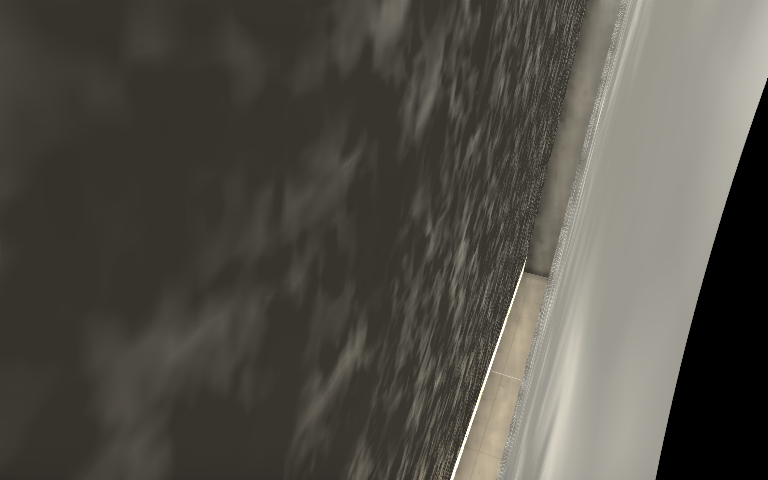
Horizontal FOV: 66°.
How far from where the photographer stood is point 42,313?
12.2cm

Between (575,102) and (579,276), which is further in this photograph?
(575,102)

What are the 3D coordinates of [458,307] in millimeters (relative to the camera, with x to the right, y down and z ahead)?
(95, 86, 749)

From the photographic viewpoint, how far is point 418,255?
0.45 m

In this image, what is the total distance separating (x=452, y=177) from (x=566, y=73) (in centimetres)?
143.3

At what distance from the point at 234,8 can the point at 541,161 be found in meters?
1.60

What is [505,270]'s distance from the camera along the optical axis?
54.73 inches

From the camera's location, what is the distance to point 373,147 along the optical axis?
0.29 m

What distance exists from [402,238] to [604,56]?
1801 mm

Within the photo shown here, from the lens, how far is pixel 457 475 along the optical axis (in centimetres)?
148.3

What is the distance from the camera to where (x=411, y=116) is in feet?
1.12

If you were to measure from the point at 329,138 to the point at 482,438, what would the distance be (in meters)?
1.50

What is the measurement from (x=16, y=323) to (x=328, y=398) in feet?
0.73

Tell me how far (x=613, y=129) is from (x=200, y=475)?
0.586 ft

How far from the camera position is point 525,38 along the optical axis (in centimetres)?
71.9

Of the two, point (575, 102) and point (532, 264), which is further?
point (532, 264)

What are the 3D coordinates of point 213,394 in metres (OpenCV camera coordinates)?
(-0.058, 0.052, 0.200)

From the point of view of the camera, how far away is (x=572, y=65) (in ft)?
6.50

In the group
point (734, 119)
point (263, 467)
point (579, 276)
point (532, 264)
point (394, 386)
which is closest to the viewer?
point (734, 119)

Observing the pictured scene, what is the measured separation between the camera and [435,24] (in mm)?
341

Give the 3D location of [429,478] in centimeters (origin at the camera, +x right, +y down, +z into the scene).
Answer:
(7.2, 37.6, 93.1)

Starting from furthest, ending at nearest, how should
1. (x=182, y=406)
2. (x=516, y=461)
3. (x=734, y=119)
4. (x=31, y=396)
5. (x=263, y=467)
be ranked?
(x=263, y=467) → (x=182, y=406) → (x=516, y=461) → (x=31, y=396) → (x=734, y=119)

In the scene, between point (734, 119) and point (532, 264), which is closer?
point (734, 119)
